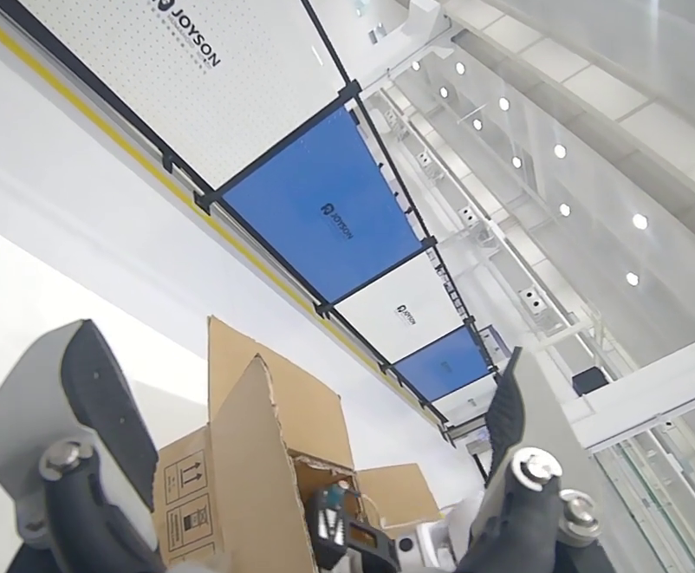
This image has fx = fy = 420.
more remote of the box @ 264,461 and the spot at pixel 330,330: spot at pixel 330,330
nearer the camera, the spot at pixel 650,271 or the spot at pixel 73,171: spot at pixel 73,171
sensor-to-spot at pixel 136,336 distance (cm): 55.8
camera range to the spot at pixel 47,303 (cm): 45.0
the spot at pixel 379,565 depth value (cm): 37.3
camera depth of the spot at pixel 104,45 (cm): 190.8
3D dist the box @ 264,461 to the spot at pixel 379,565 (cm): 22.1
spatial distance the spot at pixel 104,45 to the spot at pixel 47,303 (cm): 201.6
